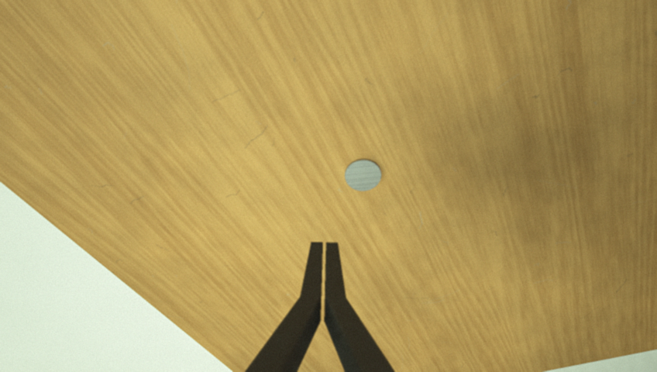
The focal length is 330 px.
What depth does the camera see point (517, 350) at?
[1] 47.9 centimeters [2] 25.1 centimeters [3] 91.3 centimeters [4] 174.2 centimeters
2
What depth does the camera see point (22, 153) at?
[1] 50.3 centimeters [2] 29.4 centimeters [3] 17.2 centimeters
3
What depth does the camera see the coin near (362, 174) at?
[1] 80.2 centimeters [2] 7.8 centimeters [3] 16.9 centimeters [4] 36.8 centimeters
3
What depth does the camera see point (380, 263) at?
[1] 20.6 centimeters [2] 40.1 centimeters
1
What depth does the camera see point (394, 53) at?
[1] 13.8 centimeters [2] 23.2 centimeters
1
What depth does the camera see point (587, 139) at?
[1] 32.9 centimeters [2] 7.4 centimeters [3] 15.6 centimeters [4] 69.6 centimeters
3
